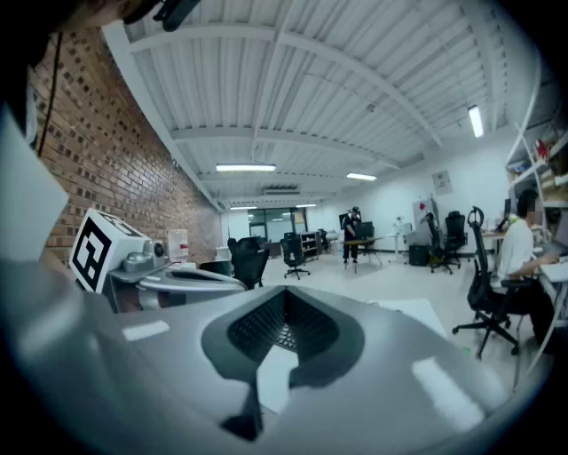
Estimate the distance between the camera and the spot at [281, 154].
Approximately 2.83 m.
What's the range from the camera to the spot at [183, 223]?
2.00 m, roughly.
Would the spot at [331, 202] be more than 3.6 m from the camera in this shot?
yep
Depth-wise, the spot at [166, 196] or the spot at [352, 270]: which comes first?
The spot at [166, 196] is in front.
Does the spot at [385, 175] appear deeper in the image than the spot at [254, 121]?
yep
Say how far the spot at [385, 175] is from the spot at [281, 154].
That's roughly 3.60 m.
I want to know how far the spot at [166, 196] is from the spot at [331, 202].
It's about 5.74 m.
